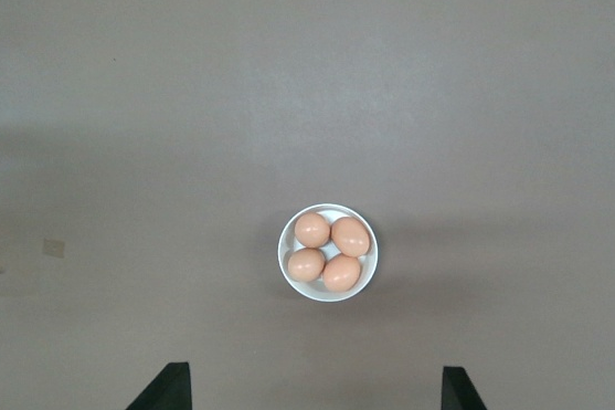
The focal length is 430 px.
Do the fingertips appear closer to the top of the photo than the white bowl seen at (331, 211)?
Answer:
no
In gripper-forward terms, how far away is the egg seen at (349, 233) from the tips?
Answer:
34.5 centimeters
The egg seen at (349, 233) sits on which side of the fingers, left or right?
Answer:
right
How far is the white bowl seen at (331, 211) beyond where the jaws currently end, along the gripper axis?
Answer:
38.0 centimeters
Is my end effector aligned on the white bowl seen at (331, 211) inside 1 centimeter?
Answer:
no
